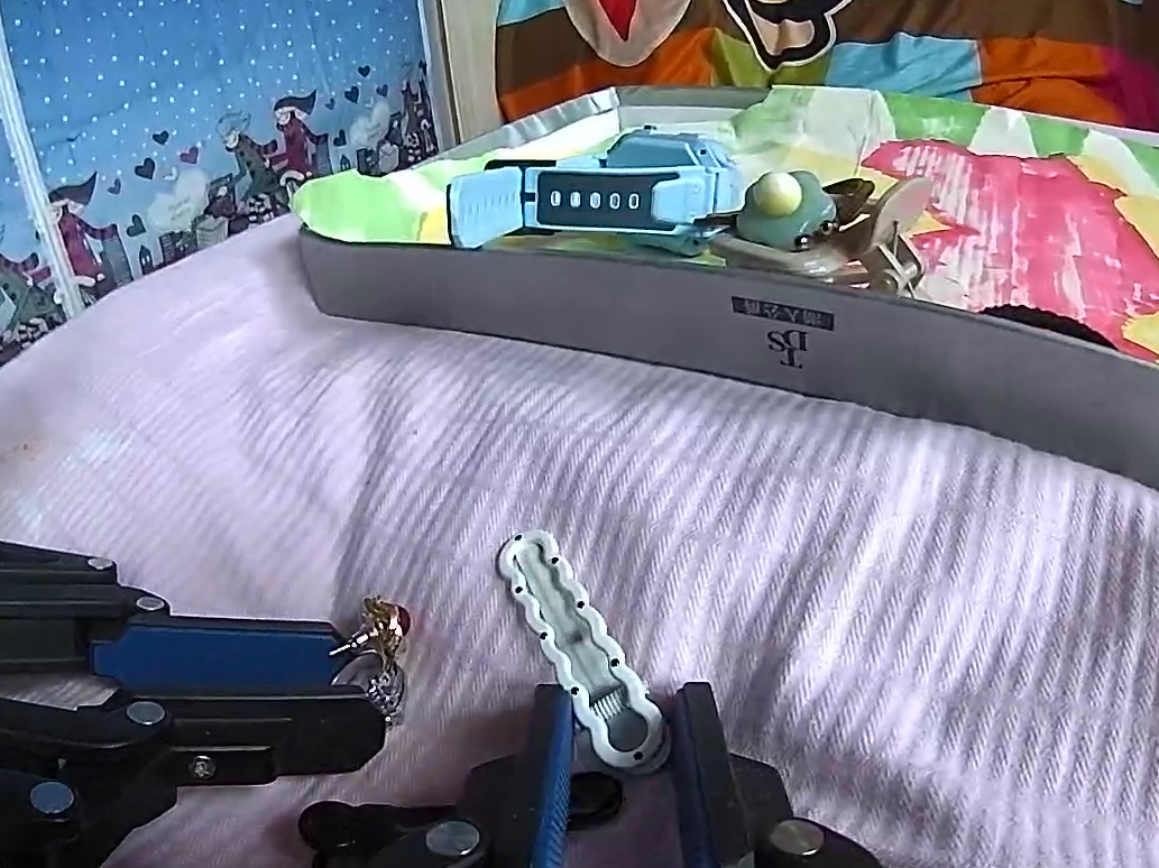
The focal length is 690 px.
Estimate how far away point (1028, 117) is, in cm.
25.5
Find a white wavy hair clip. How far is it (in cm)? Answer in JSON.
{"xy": [573, 628], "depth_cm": 12.6}
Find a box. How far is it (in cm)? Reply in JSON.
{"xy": [831, 348], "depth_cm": 14.2}
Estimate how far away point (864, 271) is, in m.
0.145
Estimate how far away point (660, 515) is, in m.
0.132
